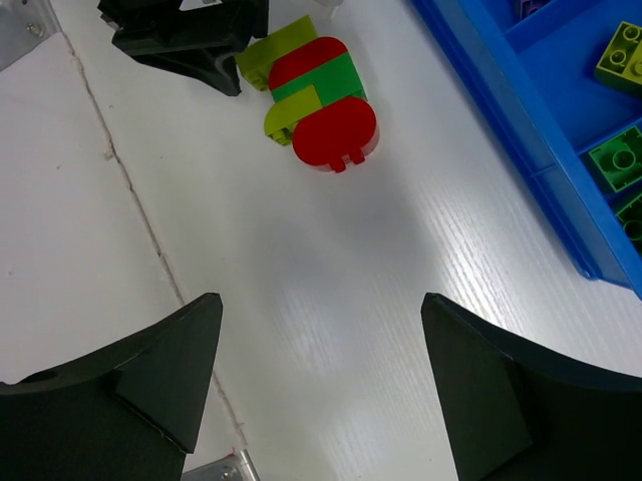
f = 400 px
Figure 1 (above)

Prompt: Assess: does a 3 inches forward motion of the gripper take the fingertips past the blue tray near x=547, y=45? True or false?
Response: False

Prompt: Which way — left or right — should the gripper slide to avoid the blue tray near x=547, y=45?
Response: Left

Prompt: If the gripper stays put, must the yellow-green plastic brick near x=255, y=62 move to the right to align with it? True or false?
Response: True

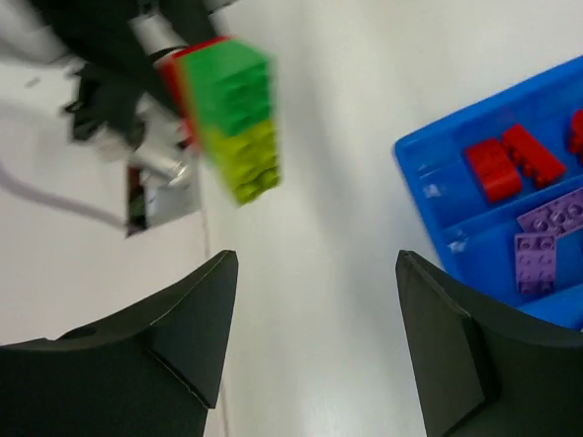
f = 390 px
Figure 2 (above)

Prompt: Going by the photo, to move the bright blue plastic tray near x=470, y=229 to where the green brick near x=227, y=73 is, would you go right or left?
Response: Left

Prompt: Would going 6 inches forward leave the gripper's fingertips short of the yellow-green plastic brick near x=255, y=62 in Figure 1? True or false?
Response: True

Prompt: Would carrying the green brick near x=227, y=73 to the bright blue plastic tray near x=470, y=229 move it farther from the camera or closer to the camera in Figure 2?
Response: Farther

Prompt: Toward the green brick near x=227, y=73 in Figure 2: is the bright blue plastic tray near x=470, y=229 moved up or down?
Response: Up

